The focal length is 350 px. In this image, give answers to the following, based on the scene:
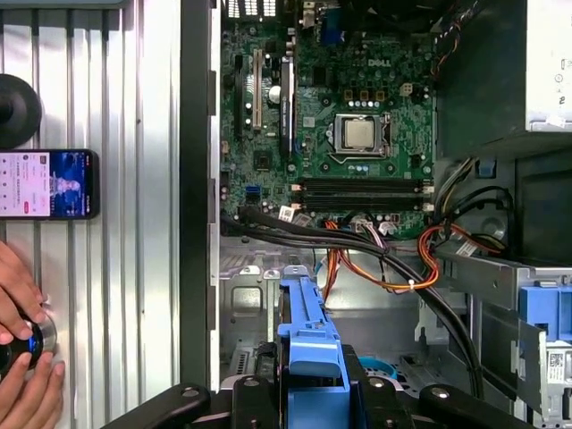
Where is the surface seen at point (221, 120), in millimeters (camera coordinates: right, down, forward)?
(-73, -110, 395)

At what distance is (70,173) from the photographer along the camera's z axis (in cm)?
39.4

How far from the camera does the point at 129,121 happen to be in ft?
1.347

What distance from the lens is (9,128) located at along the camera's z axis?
39.7 cm

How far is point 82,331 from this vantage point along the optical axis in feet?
1.354

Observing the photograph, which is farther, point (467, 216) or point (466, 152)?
point (467, 216)

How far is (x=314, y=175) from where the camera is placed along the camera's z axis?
40.1 centimetres

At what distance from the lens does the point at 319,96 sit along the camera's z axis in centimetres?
40.1

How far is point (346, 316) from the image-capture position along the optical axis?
422 millimetres

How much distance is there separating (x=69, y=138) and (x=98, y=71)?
3.32 inches

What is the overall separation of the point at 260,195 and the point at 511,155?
11.07 inches

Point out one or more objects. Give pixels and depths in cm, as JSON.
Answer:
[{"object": "phone", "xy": [50, 184], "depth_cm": 39.4}, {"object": "motherboard", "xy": [331, 135], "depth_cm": 39.9}, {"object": "blue bracket", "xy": [308, 349], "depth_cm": 12.7}]

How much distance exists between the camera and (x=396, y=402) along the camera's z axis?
0.098 m

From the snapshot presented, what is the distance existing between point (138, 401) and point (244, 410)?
400 millimetres

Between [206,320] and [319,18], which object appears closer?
[206,320]

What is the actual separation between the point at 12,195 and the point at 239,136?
0.869 feet

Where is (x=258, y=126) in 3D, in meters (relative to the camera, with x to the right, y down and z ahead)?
(-0.030, -0.101, 0.385)

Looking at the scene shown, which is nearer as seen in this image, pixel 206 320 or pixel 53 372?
pixel 206 320
